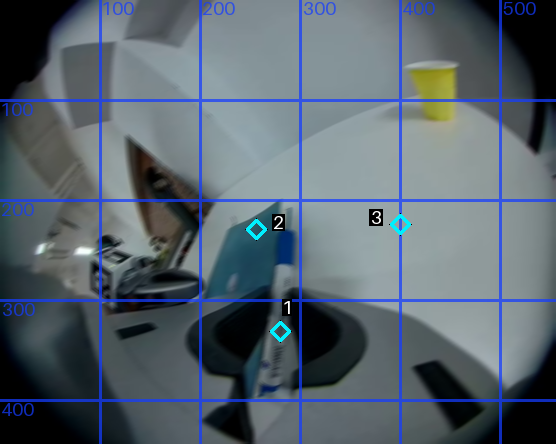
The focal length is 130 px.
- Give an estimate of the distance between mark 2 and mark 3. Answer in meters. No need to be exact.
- The direct distance between mark 2 and mark 3 works out to 0.16 metres.
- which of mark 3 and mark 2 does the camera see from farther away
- Between mark 3 and mark 2, the object deeper in the scene is mark 2.
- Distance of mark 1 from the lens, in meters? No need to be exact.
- Seen from the camera, mark 1 lies at a depth of 0.10 metres.
